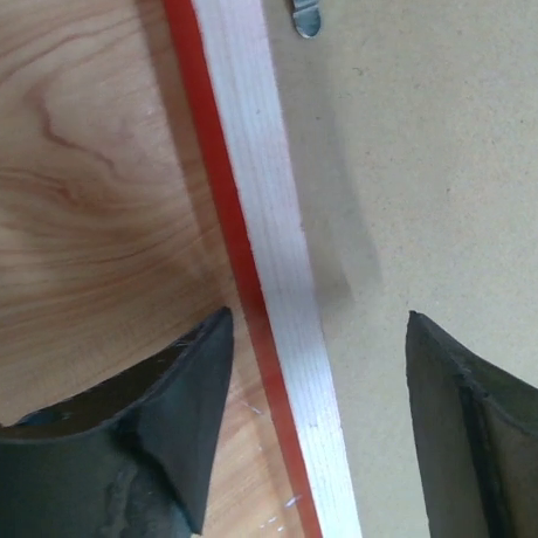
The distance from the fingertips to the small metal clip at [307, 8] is 8cm.
